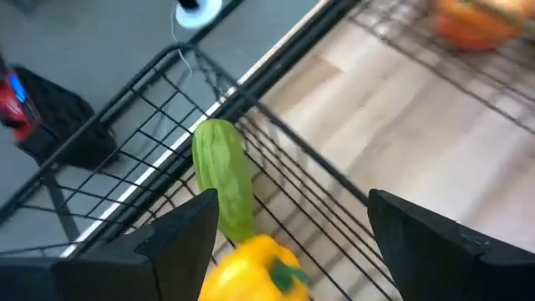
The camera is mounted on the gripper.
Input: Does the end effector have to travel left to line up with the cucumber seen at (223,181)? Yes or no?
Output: yes
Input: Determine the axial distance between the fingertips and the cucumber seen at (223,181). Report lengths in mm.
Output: 129 mm
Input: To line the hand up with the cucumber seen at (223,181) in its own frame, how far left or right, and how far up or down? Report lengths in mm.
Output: left 53 mm and down 54 mm
